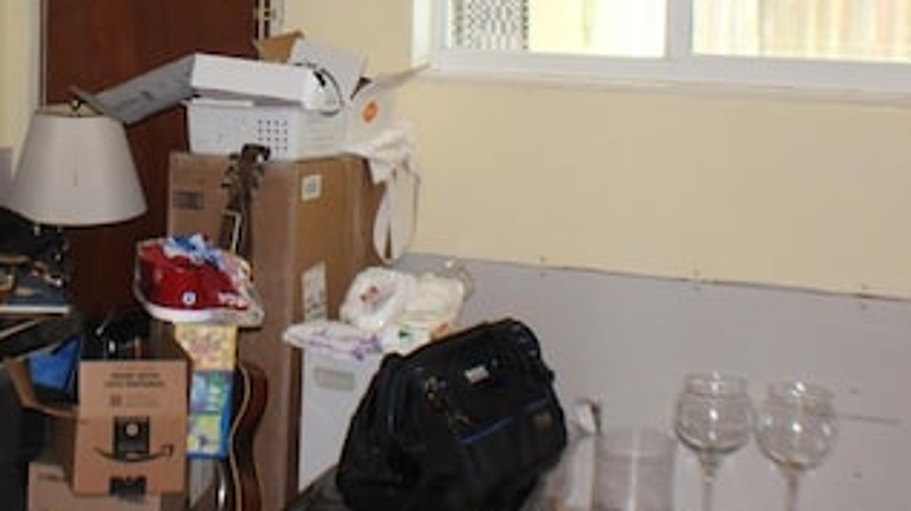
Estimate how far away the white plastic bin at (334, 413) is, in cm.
338.9
